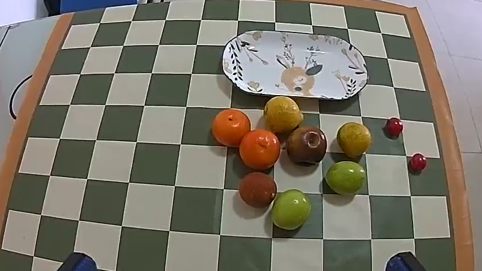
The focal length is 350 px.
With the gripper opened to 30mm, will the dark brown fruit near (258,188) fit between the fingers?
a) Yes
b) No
b)
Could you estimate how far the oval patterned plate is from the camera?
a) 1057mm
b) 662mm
b)
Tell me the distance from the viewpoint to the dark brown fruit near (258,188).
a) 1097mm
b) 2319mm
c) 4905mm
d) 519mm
d)
